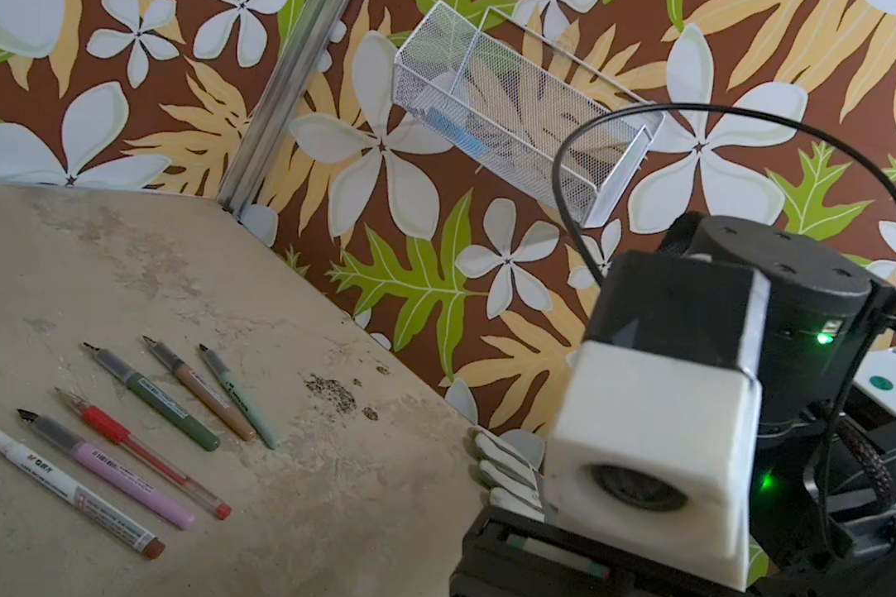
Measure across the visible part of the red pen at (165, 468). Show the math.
True span ≈ 13.9 cm
Endpoints: (56, 389), (229, 515)
Span in pixels = sqrt((229 - 56)^2 + (515 - 389)^2) = 214 px
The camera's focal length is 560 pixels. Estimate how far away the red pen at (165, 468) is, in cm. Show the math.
Distance = focal length * true span / span in pixels = 560 * 13.9 / 214 = 36.4 cm
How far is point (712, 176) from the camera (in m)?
0.653
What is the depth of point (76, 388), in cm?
38.7
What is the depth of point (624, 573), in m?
0.147
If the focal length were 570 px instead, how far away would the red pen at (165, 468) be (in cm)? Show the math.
Distance = focal length * true span / span in pixels = 570 * 13.9 / 214 = 37.0 cm
